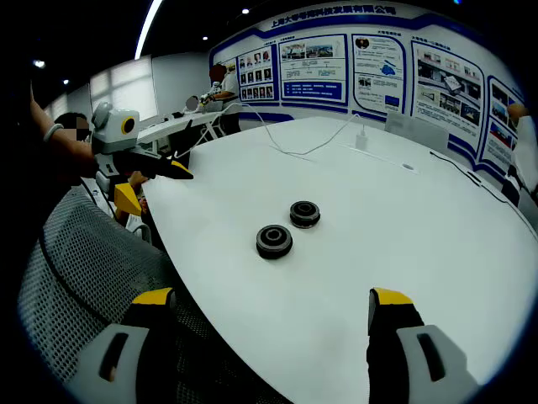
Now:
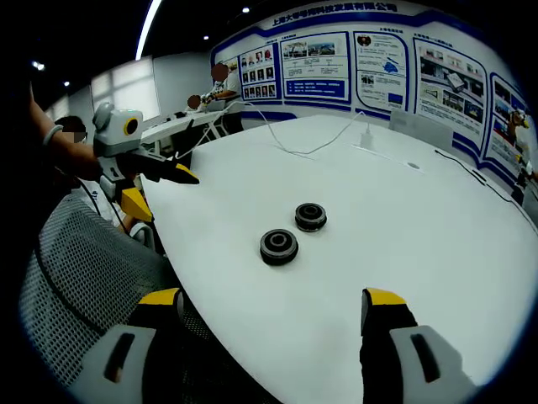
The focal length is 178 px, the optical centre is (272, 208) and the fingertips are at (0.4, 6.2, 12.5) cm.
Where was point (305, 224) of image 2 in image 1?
[299, 220]
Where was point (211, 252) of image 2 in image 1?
[209, 248]
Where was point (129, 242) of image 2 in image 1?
[130, 237]
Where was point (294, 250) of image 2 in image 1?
[288, 245]
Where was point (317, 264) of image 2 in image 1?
[311, 259]
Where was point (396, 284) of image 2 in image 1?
[397, 283]
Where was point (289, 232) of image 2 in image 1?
[284, 228]
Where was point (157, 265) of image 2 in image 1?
[157, 260]
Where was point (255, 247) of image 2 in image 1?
[251, 242]
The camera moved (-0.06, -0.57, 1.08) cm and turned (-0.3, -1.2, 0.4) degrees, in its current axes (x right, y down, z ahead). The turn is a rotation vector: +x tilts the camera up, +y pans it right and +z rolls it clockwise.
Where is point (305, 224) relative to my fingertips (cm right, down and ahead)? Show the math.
In image 1: (299, 220)
Lens distortion: small
Corrected for the turn = (299, 220) rotated by (0.3, 1.2, -0.4) degrees = (303, 219)
Shift in y = 219 − 224 = -5 px, too small to triangulate
Depth ≈ 22.9 cm
Right of the camera = (x − centre x) × depth ÷ focal length = (305 − 272) × 22.9 ÷ 178 = 4.2 cm
Down from the camera = (y − centre y) × depth ÷ focal length = (224 − 208) × 22.9 ÷ 178 = 2.1 cm
Offset = (right, down, depth) − fingertips = (4.2, 2.1, 22.9) − (0.4, 6.2, 12.5) = (3.8, -4.1, 10.4) cm
Is that point where the fingertips would close? no
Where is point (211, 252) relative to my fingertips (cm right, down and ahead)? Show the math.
In image 1: (209, 248)
Lens distortion: small
Corrected for the turn = (209, 248) rotated by (0.3, 1.2, -0.4) degrees = (214, 247)
Shift in y = 247 − 252 = -5 px, too small to triangulate
Depth ≈ 21.5 cm
Right of the camera ≈ -7.8 cm
Down from the camera ≈ 5.7 cm
Offset = (right, down, depth) − fingertips = (-7.8, 5.7, 21.5) − (0.4, 6.2, 12.5) = (-8.2, -0.5, 9.0) cm
Is that point where the fingertips would close? no
